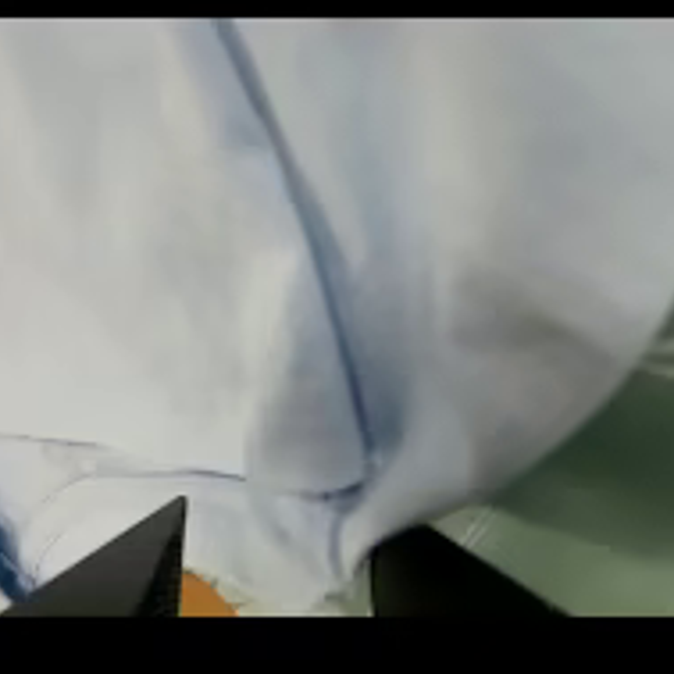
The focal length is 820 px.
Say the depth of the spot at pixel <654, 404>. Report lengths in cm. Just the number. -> 12.3
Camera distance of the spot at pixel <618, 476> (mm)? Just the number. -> 132
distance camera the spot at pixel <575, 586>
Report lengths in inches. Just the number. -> 5.8
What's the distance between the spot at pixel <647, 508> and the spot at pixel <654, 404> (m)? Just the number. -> 0.019
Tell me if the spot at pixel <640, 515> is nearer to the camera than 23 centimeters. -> yes
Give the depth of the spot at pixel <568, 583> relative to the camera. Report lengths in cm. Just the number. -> 14.8
